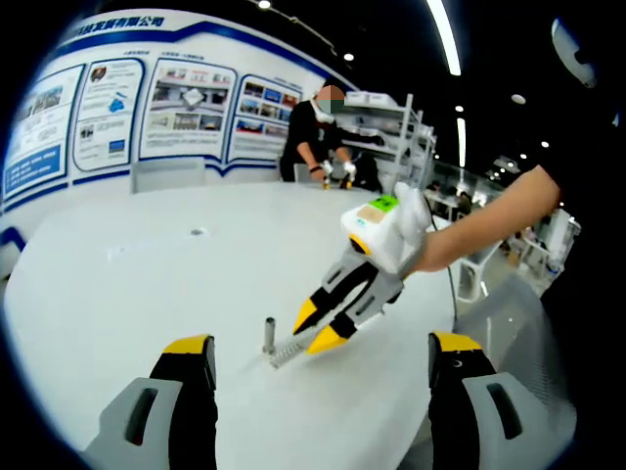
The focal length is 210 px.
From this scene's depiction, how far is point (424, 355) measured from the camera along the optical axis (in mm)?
256

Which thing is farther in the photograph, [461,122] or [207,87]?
[461,122]

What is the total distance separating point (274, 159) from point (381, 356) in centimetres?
269.4

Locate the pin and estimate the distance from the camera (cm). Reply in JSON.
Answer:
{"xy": [269, 333], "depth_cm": 21.3}

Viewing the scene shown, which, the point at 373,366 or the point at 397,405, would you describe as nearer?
the point at 397,405

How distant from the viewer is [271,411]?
158mm

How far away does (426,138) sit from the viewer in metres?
2.642

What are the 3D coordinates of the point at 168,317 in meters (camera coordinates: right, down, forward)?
(-0.217, 0.113, 0.228)

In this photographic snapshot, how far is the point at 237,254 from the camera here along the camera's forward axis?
43.2 centimetres

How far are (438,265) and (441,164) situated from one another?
208.92 inches

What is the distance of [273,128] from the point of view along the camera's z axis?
2331 millimetres

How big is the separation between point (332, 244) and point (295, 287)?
23.7cm

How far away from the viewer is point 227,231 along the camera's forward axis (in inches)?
20.56

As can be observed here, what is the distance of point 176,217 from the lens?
0.533 m

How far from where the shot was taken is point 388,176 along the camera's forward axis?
2.372 metres

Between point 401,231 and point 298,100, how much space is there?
294.9 cm

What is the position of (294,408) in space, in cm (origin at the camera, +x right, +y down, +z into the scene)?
(-2.5, 18.1, 16.7)

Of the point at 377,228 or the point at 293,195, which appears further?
the point at 293,195
